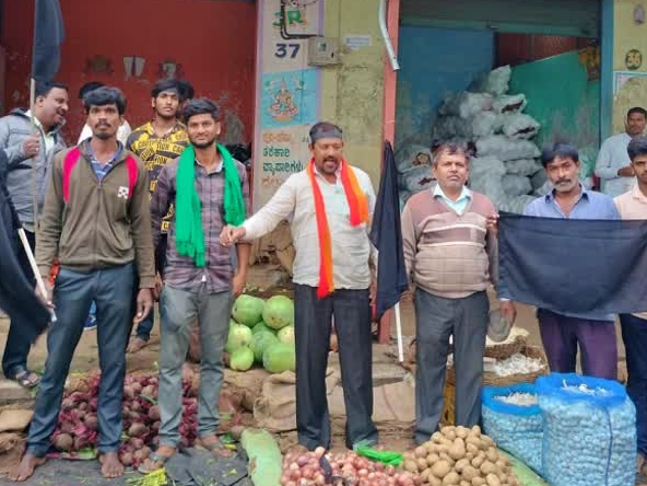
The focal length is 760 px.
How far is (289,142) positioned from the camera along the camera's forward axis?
8780 mm

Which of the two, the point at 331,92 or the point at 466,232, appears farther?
the point at 331,92

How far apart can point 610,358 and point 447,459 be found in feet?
3.91

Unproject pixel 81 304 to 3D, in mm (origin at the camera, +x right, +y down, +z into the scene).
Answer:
(-1425, 364, 4449)

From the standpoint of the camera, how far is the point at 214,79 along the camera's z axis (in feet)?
35.0

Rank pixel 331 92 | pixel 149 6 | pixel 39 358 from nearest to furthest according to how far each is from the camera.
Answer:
pixel 39 358 < pixel 331 92 < pixel 149 6

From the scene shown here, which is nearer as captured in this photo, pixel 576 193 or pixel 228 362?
pixel 576 193

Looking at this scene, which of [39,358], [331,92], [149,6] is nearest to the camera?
[39,358]

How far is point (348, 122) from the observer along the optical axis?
8.77 metres

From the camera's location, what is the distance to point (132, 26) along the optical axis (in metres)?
10.4

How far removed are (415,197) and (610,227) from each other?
3.89 feet

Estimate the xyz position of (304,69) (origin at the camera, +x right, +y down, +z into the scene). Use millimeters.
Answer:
(-219, -1973, 8704)

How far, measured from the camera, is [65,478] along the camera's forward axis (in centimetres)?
444

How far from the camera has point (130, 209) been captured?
181 inches

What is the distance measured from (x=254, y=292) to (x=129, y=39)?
15.2ft

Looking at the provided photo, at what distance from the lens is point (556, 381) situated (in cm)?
448

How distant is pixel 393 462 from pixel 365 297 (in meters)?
1.02

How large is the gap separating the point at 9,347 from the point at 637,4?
26.9 feet

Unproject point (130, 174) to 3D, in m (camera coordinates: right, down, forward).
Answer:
(-1.15, -0.41, 4.53)

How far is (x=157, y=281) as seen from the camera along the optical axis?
16.2 feet

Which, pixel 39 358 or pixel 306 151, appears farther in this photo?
pixel 306 151

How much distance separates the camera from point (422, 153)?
34.1 feet

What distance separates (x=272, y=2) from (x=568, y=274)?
5.29 m
